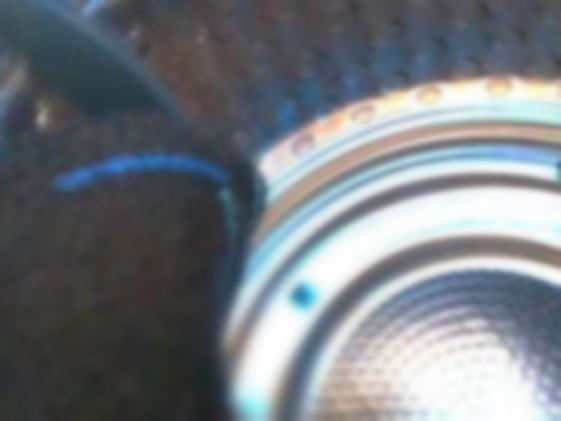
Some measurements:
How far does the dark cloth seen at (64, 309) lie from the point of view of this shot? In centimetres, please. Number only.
5.2
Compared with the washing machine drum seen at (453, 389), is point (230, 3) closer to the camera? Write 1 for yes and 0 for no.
1
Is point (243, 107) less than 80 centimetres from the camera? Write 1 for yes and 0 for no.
1
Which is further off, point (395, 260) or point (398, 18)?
point (395, 260)
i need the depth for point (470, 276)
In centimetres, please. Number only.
46.3
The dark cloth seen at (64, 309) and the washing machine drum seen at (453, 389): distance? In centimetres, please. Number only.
44.5
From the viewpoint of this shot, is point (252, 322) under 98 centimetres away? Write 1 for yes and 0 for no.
1
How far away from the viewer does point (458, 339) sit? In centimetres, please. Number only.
45.3
